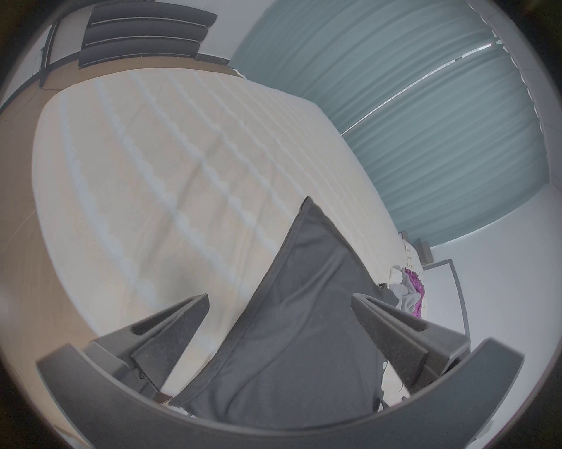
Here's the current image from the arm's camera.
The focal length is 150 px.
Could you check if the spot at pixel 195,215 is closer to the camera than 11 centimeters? No.
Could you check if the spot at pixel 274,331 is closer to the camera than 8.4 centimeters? No.
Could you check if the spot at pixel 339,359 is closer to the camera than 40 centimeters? Yes.
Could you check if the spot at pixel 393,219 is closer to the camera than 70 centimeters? No.
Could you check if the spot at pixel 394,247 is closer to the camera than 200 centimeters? Yes.
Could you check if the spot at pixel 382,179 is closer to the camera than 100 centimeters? No.
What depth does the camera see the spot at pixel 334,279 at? 29.7 centimeters, roughly.
